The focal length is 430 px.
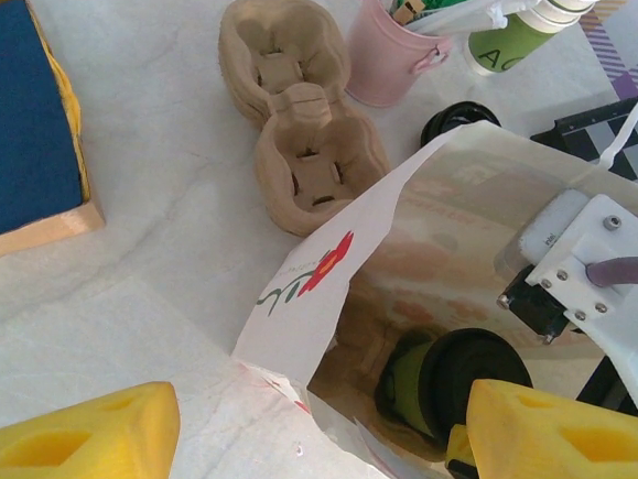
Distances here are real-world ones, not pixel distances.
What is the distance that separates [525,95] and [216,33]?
0.391 m

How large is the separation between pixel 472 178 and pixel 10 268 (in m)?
0.353

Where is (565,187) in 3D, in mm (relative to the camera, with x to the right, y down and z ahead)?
(104, -22, 181)

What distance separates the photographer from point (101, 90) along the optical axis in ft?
1.326

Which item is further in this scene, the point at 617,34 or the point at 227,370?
the point at 617,34

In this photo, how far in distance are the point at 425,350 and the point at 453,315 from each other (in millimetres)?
60

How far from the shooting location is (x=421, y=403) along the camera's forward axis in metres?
0.294

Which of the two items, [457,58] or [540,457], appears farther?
[457,58]

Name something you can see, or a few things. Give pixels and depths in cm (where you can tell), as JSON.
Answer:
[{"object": "loose black lid", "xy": [457, 118]}, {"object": "takeout coffee", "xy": [457, 383], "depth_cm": 28.6}, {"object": "blue-filled tray", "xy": [15, 118], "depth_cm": 34.2}]

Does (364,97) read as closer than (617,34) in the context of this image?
Yes

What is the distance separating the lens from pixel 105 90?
40.5cm

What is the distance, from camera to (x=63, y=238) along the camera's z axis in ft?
1.171

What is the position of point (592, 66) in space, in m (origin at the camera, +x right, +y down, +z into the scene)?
(0.391, -0.248, 0.613)

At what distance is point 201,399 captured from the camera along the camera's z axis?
35.6cm

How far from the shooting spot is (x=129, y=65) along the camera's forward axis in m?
0.419

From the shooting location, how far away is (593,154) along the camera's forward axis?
506mm

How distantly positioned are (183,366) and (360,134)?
0.812ft

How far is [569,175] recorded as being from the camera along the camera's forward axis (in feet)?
0.576
